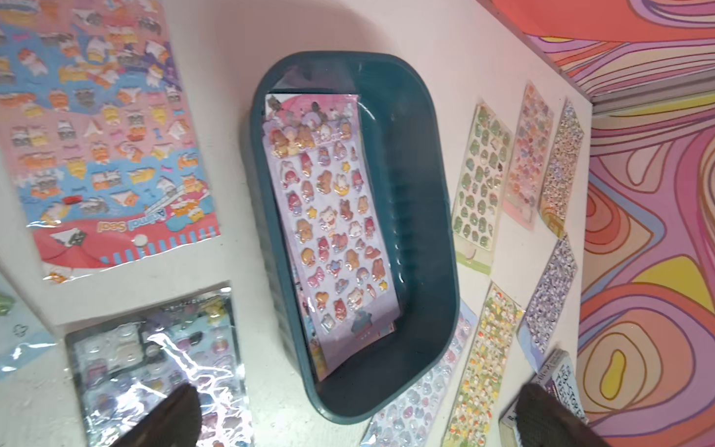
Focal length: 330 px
<question>From the camera, how far is pixel (314, 354)?
(a) 0.424 meters
(b) 0.278 meters</question>
<answer>b</answer>
<question>How far does the camera sit from pixel (572, 66)?
(a) 2.292 meters
(b) 0.309 meters
(c) 0.602 meters
(d) 1.175 meters</question>
<answer>c</answer>
<question>How much distance separates the camera from pixel (267, 205)?
(a) 0.201 meters
(b) 0.108 meters
(c) 0.058 meters</question>
<answer>a</answer>
<question>Quick one: depth of pixel (243, 26)?
(a) 0.133 meters
(b) 0.073 meters
(c) 0.246 meters</question>
<answer>c</answer>
<question>How far does pixel (167, 426) lie from the point of view of this shot?
(a) 0.150 meters
(b) 0.282 meters
(c) 0.042 meters
(d) 0.080 meters</question>
<answer>d</answer>
